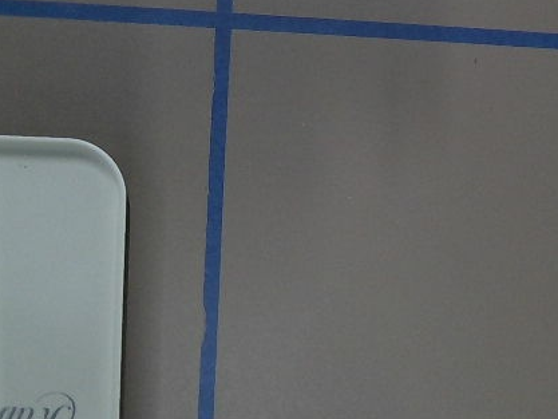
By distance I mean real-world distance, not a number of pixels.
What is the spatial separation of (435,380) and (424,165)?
14.2cm

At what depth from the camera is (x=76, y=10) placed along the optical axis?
0.387 m

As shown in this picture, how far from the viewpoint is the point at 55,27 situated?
0.387m

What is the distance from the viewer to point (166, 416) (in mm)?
396

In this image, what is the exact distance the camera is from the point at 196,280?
0.396m

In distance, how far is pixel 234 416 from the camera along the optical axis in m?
0.398

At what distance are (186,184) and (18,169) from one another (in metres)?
0.104

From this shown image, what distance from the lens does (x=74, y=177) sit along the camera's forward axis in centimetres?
38.8

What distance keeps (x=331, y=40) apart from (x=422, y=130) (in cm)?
8.2

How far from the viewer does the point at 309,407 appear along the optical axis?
40.0 centimetres

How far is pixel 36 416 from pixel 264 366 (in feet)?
0.481

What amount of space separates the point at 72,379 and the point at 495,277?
28.1 centimetres

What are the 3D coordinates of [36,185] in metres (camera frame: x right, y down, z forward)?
(-0.150, -0.015, 0.387)

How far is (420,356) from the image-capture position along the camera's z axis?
40.3cm

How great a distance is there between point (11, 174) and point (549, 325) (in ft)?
1.181

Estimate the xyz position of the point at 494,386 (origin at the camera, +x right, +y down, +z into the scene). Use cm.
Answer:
(14.3, 11.7, 40.5)

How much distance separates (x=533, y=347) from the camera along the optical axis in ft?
1.332

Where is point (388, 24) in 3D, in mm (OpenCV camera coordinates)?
(70, -118, 396)
